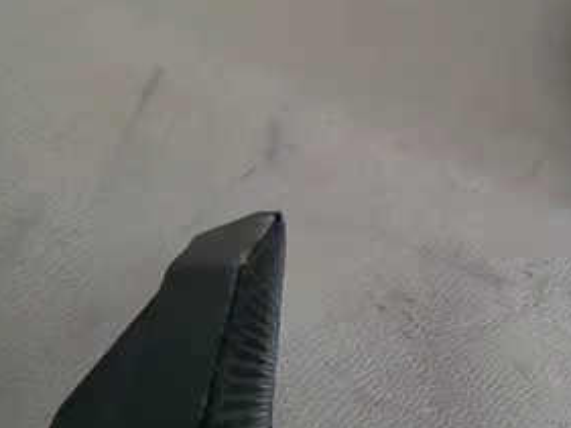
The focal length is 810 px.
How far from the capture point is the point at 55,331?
0.103 m

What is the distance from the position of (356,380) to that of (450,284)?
0.086 ft

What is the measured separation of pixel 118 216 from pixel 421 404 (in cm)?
5.1

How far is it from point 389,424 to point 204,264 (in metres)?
0.036

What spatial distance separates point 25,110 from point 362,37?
0.231 ft

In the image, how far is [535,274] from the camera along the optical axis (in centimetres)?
13.8

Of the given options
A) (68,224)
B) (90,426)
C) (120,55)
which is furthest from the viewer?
(120,55)

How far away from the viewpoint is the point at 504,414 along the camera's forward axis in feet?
0.384

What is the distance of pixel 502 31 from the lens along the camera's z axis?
182mm

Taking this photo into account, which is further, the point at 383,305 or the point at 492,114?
the point at 492,114

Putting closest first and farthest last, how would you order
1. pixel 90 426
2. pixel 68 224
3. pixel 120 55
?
pixel 90 426 → pixel 68 224 → pixel 120 55

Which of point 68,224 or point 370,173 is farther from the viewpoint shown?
point 370,173

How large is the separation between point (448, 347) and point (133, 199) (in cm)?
5.2

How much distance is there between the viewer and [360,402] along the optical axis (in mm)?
111

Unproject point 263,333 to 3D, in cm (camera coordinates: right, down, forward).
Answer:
(-0.3, 1.5, 10.2)

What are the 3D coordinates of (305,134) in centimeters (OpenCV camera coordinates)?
(0.4, -1.4, 13.9)

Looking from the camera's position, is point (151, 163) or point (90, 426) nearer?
point (90, 426)

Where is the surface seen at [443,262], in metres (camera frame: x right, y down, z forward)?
(0.026, 0.008, 0.132)

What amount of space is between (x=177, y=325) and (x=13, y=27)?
7.2 centimetres

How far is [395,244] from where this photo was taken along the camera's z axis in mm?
131

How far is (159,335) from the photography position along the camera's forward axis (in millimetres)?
81

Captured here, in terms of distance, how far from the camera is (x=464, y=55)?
171 mm

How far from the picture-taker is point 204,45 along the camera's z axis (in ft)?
0.472
